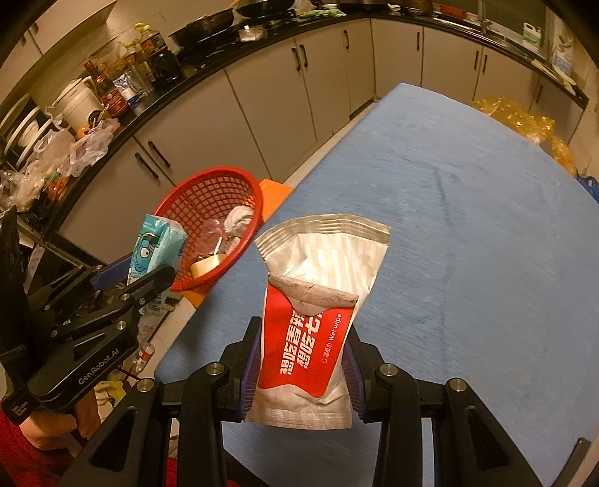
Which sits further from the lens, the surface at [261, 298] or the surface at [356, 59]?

The surface at [356, 59].

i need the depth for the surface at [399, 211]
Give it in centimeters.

About 25.9 cm.

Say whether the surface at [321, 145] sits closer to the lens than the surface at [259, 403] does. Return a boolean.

False

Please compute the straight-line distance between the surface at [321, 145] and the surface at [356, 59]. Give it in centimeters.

About 63.6 cm.

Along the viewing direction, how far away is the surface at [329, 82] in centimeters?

About 108.3 cm.

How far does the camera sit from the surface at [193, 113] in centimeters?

About 66.1 cm.

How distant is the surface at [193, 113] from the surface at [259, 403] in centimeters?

About 84.0 cm.

